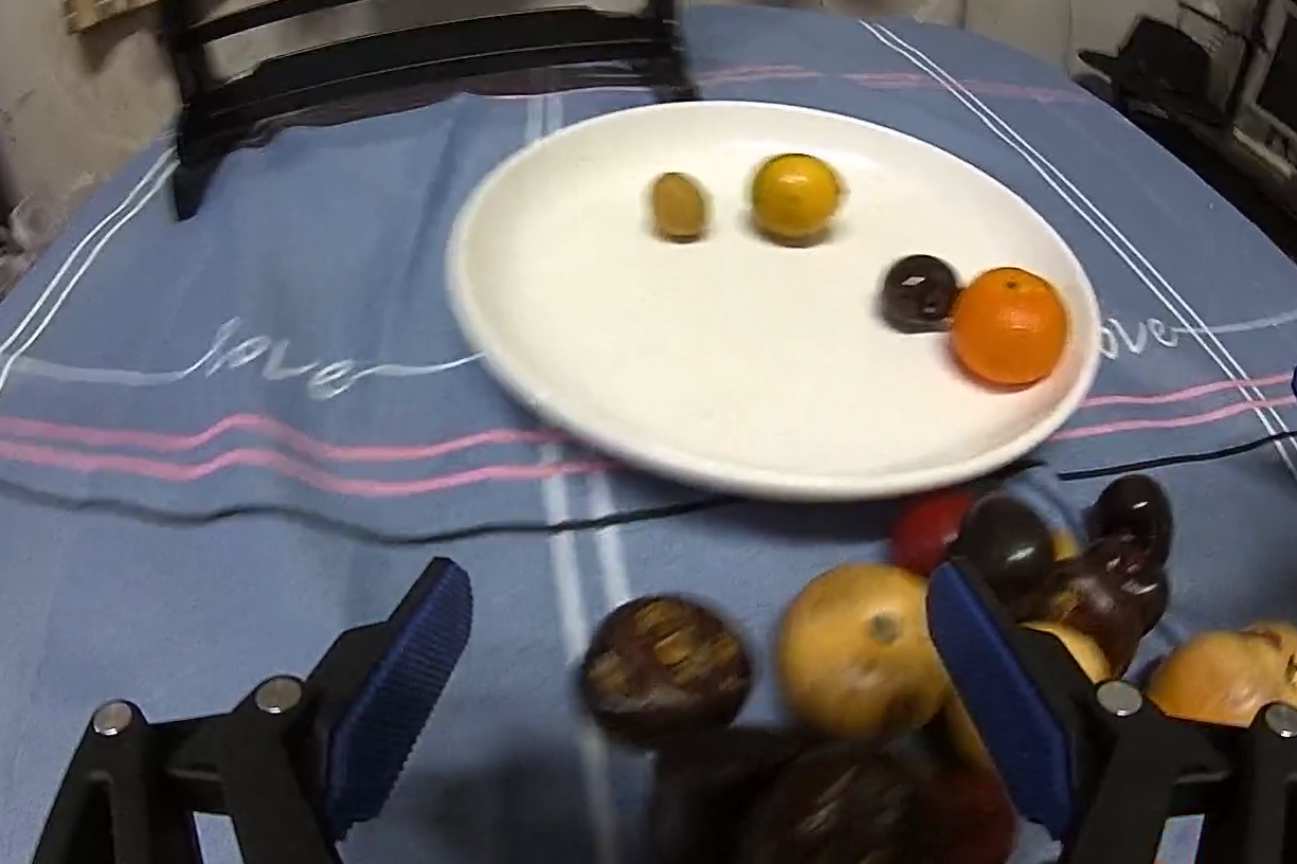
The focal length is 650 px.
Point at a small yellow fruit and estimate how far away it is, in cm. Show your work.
Location: (793, 194)
Edges: (754, 178), (833, 217)
Span in the image = √((833 - 754)² + (217 - 178)²) = 88 px
Real span ≈ 3.7 cm
Depth = focal length × real span / span in the image = 650 × 3.7 / 88 = 27.3 cm
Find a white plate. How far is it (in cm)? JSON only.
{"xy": [735, 361], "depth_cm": 22.9}
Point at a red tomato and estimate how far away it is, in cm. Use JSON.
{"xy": [929, 524], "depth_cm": 16.2}
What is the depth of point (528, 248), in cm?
25.8
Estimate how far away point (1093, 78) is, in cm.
110.3
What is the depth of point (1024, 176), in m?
0.351
